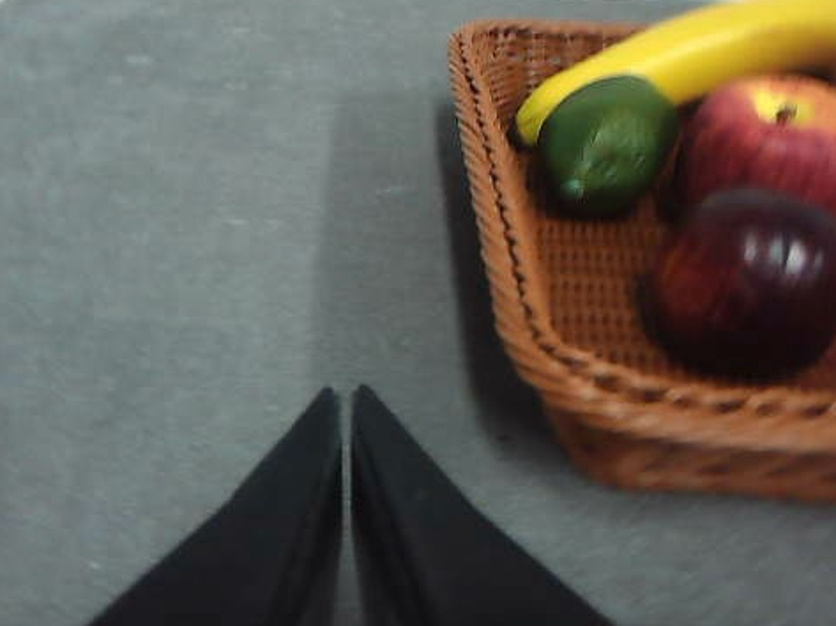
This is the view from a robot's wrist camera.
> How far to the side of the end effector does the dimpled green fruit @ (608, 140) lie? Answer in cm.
11.0 cm to the right.
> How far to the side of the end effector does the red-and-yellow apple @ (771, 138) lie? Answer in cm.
16.4 cm to the right.
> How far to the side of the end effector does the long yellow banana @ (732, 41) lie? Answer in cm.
18.6 cm to the right.
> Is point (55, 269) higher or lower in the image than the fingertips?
Point (55, 269) is higher in the image.
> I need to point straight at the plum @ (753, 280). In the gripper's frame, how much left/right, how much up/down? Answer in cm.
You'd move 12.9 cm to the right and 3.8 cm down.
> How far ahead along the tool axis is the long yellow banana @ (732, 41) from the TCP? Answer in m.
0.292 m along the approach axis.
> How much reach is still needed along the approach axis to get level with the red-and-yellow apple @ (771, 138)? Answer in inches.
About 7.9 in, forward only.
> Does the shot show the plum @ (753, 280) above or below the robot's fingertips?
The plum @ (753, 280) appears above the robot's fingertips in the shot.
